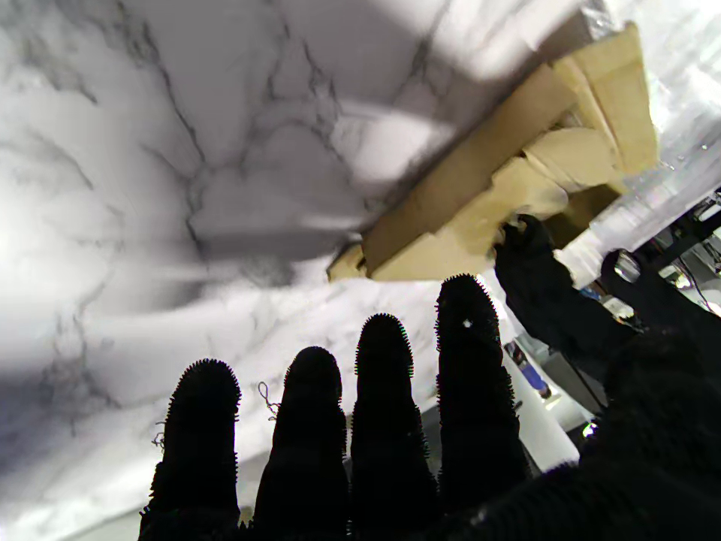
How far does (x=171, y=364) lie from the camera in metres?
0.20

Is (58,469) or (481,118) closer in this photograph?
(481,118)

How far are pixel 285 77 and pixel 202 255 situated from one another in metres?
0.07

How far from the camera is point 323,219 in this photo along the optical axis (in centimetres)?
16.8

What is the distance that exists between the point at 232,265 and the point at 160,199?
1.86 inches

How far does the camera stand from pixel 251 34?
0.310 ft

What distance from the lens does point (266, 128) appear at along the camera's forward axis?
11.7cm

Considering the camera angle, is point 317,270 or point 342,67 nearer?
point 342,67

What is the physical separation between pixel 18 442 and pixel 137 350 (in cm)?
7.5

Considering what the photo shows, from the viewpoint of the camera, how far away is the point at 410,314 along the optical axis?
0.34m

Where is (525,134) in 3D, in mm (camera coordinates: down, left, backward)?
(-50, -61, -149)

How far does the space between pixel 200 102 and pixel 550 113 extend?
11.6 centimetres

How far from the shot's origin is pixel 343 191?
15.9 cm

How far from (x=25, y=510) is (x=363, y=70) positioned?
13.06 inches

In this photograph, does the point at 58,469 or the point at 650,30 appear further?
the point at 58,469

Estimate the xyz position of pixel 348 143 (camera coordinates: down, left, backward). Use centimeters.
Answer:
(-4.3, 0.4, -13.9)

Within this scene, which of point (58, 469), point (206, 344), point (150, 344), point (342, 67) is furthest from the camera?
point (58, 469)

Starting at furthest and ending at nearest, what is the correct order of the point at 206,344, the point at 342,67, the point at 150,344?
the point at 206,344 > the point at 150,344 > the point at 342,67

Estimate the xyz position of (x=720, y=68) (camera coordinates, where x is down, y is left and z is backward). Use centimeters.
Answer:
(-13.0, -23.2, -25.0)

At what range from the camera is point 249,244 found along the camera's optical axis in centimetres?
15.8

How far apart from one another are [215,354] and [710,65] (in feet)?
1.10

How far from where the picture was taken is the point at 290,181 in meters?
0.14

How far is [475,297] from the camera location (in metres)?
0.12
